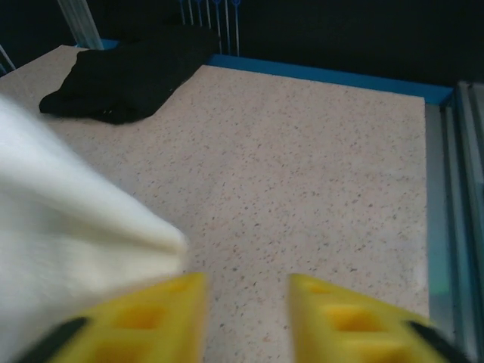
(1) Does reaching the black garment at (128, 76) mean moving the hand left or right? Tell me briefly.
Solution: Looks like left.
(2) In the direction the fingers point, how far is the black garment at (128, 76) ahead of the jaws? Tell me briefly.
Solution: Around 338 mm forward.
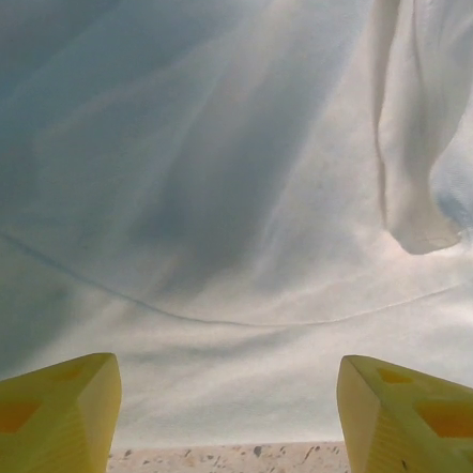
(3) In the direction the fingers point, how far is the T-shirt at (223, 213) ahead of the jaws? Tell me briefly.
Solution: Around 51 mm forward.
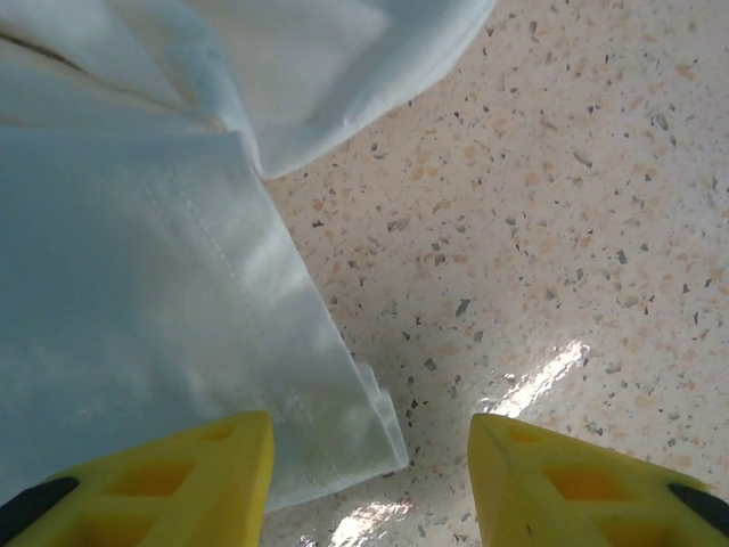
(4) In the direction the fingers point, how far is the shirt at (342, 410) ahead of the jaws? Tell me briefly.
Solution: Around 17 mm forward.
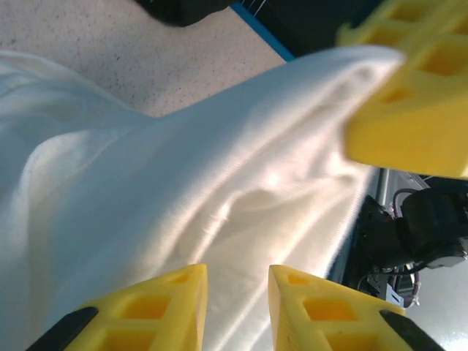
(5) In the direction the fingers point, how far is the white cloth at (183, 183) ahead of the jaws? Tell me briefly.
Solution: Around 8 mm forward.
